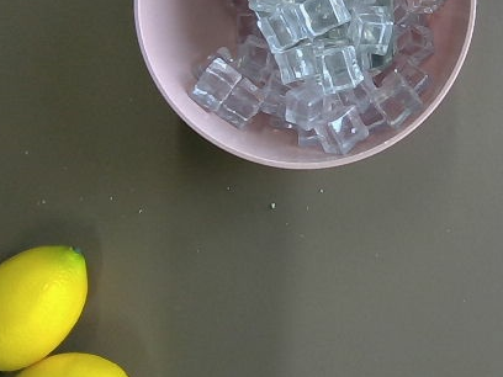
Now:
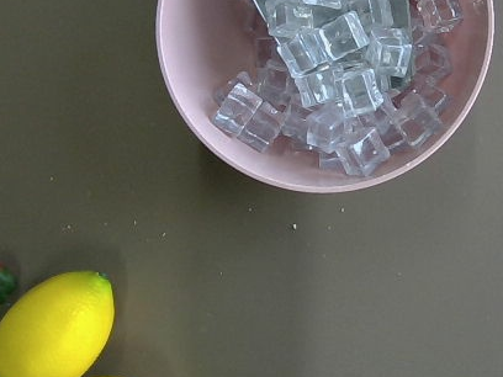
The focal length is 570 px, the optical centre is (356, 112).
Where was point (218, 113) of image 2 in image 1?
[196, 88]
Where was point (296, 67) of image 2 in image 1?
[276, 42]
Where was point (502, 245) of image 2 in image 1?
[480, 229]
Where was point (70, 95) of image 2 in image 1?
[47, 68]
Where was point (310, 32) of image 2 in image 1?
[290, 7]
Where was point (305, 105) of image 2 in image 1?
[284, 81]
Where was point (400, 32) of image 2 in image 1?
[381, 10]
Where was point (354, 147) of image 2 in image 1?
[332, 124]
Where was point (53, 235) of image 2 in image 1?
[27, 210]
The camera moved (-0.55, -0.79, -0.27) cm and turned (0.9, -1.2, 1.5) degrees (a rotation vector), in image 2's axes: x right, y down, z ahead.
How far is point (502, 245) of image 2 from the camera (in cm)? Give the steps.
Match in image 1: (480, 229)
Lens distortion: small
Without the rotation = (480, 229) rotated by (-0.9, 1.2, -1.5) degrees = (496, 235)
Disparity in y = 235 − 245 = -10 px
Pixels from centre = 235 − 112 = 123 px
Depth = (focal length × move down − pixels from centre × move ahead) ÷ disparity = (570 × (-0.79) − 123 × (-0.27)) ÷ (-10) = (-450.3 − (-33.21)) ÷ (-10) = -417.09 ÷ (-10) = 41.7 cm
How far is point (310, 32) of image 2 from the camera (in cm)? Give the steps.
Match in image 1: (290, 7)
Lens distortion: small
Without the rotation = (290, 7) rotated by (-0.9, 1.2, -1.5) degrees = (300, 18)
Disparity in y = 18 − 32 = -14 px
Pixels from centre = 18 − 112 = -94 px
Depth = (focal length × move down − pixels from centre × move ahead) ÷ disparity = (570 × (-0.79) − (-94) × (-0.27)) ÷ (-14) = (-450.3 − 25.38) ÷ (-14) = -475.68 ÷ (-14) = 34.0 cm
